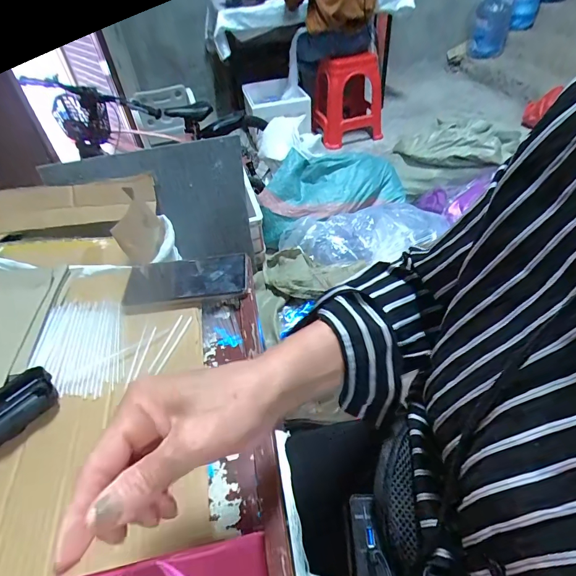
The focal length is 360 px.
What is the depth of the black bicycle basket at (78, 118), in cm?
139.3
